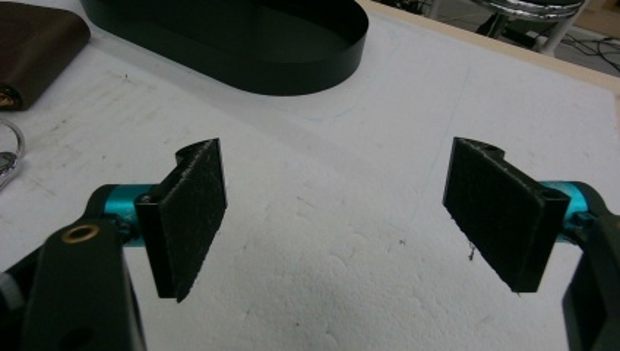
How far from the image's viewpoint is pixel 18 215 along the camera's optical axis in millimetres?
168

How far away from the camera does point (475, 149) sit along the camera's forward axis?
9.6 cm

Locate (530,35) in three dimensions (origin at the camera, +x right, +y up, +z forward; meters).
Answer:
(1.143, 0.722, 1.634)

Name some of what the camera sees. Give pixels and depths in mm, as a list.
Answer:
- tray (242,44): 291 mm

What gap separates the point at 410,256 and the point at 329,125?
10.9 centimetres

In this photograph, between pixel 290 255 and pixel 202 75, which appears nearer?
pixel 290 255

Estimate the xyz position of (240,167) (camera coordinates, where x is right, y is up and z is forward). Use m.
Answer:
(-0.043, 0.005, 0.200)

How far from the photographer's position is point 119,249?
0.062 metres

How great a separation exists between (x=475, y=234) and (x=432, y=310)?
0.073 metres

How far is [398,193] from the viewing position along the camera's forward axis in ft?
0.642

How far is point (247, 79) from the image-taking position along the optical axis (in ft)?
0.796

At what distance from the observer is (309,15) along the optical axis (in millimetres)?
334

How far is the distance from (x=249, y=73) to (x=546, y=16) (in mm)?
891

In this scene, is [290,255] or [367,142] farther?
[367,142]

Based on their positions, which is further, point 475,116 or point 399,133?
point 475,116

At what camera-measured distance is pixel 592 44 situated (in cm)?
172.5

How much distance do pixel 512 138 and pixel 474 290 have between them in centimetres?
13.5

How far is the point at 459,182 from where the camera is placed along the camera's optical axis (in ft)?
0.342
